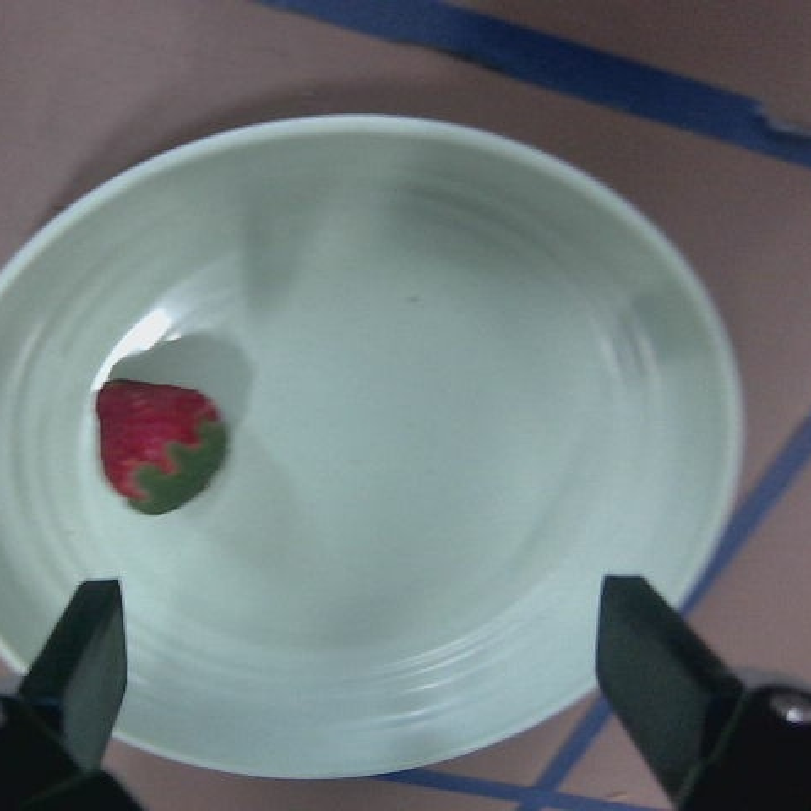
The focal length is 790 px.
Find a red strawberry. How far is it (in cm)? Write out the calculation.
Position in the image: (163, 431)
Edges: (161, 384), (161, 512)
Apparent size = 512 − 384 = 128 px
Actual size ≈ 3.0 cm
Depth = focal length × actual size / apparent size = 790 × 3.0 / 128 = 18.5 cm
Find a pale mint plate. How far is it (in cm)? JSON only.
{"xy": [467, 367], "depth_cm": 19.5}
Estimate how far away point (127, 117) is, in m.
0.17
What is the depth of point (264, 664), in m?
0.24
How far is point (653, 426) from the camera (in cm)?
19.3
